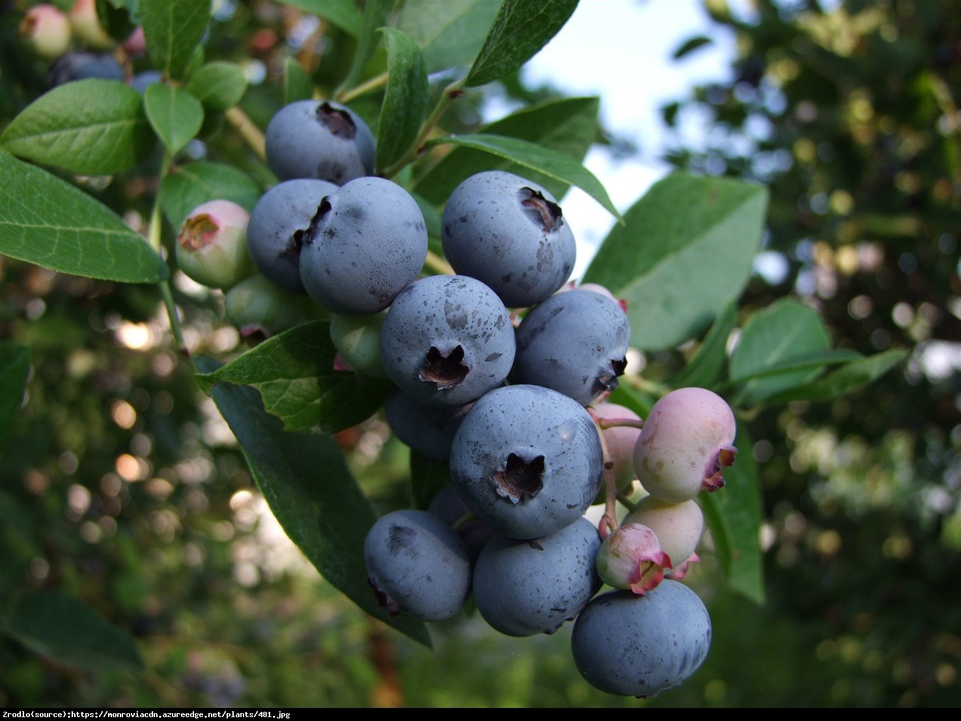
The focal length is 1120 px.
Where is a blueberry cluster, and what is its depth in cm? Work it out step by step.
Position in the image: (484, 398)
Opposite edges: (268, 129), (700, 662)
Apparent size = √((700 - 268)² + (662 - 129)²) = 686 px
True size ≈ 7.9 cm
Distance = focal length × true size / apparent size = 1120 × 7.9 / 686 = 12.9 cm
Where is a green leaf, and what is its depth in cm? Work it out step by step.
Position in the image: (310, 497)
Opposite edges: (206, 359), (427, 645)
Apparent size = √((427 - 206)² + (645 - 359)²) = 361 px
True size ≈ 4.6 cm
Distance = focal length × true size / apparent size = 1120 × 4.6 / 361 = 14.3 cm
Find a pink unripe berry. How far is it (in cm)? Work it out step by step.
Position in the image: (685, 445)
Opposite edges: (657, 498), (711, 392)
Apparent size = √((711 - 657)² + (498 - 392)²) = 119 px
True size ≈ 1.4 cm
Distance = focal length × true size / apparent size = 1120 × 1.4 / 119 = 13.2 cm
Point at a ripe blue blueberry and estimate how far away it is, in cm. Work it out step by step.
Position in the image: (528, 460)
Opposite edges: (484, 397), (568, 524)
Apparent size = √((568 - 484)² + (524 - 397)²) = 152 px
True size ≈ 1.6 cm
Distance = focal length × true size / apparent size = 1120 × 1.6 / 152 = 11.8 cm
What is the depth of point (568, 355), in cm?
12.8
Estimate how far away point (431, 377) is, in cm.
12.2
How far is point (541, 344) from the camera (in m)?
0.130
